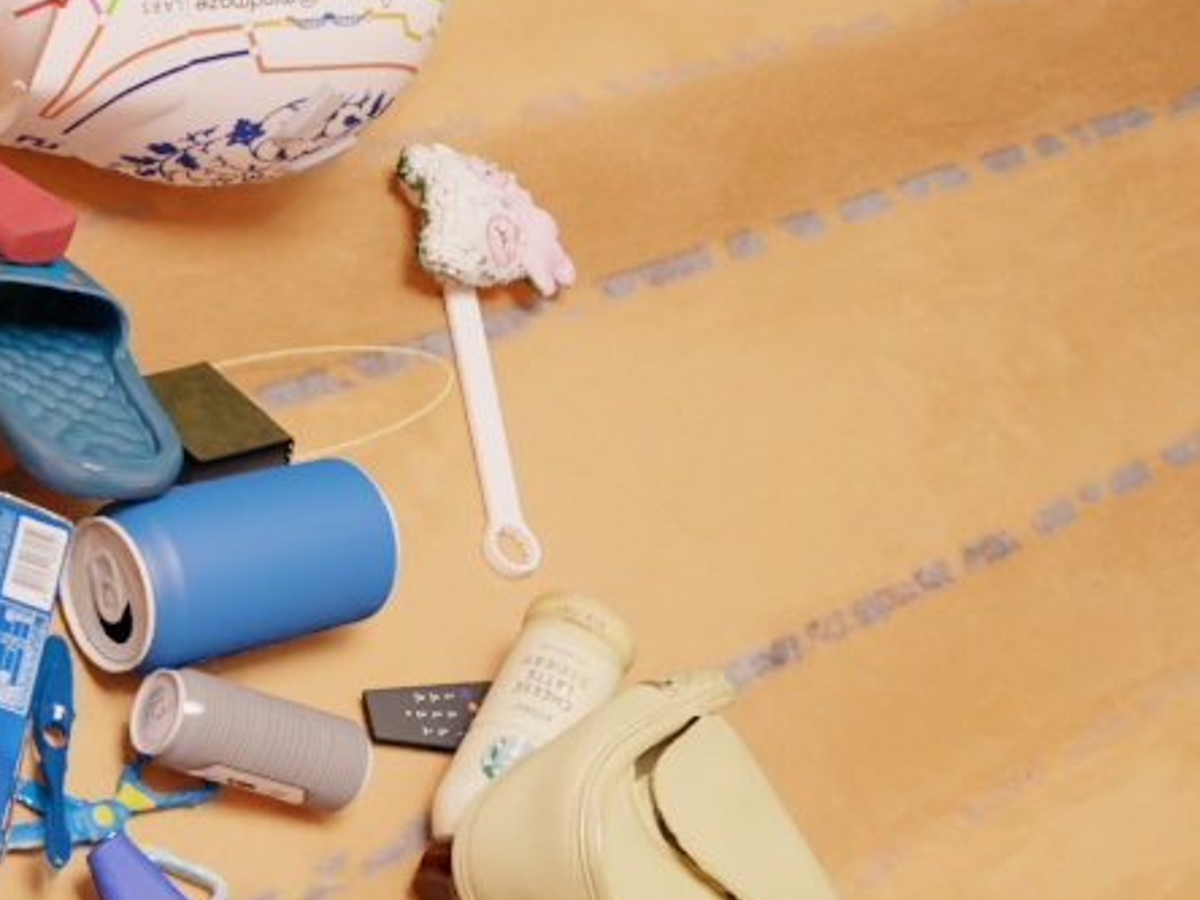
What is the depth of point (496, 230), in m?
1.316
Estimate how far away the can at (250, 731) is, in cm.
108.9
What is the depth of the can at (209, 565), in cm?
112.0
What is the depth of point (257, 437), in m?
1.190
